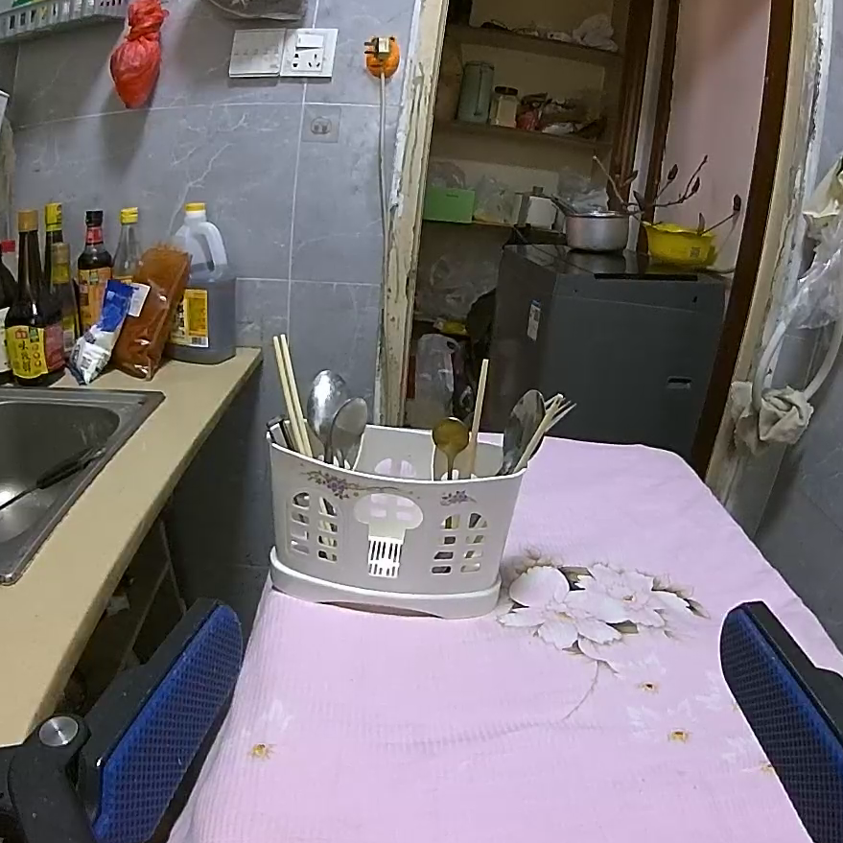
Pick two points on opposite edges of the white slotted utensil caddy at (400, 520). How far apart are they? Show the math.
True size ≈ 17.6 cm
Edges: (273, 511), (508, 528)
Size in pixels = √((508 - 273)² + (528 - 511)²) = 236 px
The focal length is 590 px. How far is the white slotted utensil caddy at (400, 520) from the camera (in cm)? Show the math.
Depth = focal length · true size / size in pixels = 590 · 17.6 / 236 = 44.0 cm
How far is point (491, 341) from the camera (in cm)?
189.7
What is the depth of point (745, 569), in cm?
56.1
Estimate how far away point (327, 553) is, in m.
0.425
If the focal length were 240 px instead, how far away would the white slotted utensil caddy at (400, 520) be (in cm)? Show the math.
Depth = focal length · true size / size in pixels = 240 · 17.6 / 236 = 17.9 cm
